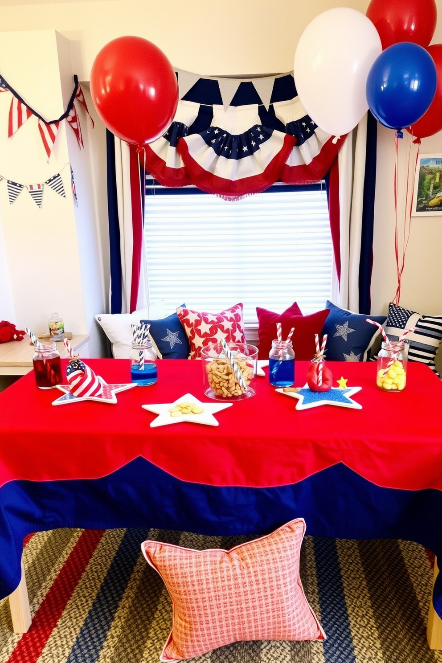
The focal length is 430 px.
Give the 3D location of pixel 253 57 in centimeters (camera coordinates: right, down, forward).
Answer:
(19, -163, 257)

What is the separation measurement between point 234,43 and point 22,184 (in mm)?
1516

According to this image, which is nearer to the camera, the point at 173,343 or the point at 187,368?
the point at 187,368

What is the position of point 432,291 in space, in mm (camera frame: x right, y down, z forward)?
(1395, -263, 2855)

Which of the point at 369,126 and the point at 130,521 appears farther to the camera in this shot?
the point at 369,126

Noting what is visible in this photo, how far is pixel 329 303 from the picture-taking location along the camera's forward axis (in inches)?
111

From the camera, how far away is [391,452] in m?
1.29

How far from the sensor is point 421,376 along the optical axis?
1739 mm

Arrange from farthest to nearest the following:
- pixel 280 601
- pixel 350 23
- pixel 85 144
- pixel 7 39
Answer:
pixel 85 144 → pixel 7 39 → pixel 350 23 → pixel 280 601

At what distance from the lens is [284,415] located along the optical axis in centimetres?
142

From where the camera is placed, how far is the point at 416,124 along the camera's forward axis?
7.16 feet

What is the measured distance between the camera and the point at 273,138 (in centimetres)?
269

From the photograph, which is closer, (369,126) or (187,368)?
(187,368)

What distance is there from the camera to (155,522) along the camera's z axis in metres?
1.45

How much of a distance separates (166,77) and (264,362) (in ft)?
4.26

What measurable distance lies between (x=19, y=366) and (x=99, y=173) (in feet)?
4.75

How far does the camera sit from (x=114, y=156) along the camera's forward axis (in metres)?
2.82

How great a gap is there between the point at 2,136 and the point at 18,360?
133 centimetres

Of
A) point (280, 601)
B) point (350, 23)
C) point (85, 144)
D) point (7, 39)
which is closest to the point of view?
point (280, 601)

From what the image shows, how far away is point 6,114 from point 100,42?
71cm

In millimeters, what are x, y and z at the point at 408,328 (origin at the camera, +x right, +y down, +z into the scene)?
(1134, -20, 2625)

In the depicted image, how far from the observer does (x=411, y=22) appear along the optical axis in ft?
6.27

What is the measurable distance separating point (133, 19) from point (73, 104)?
0.61 m
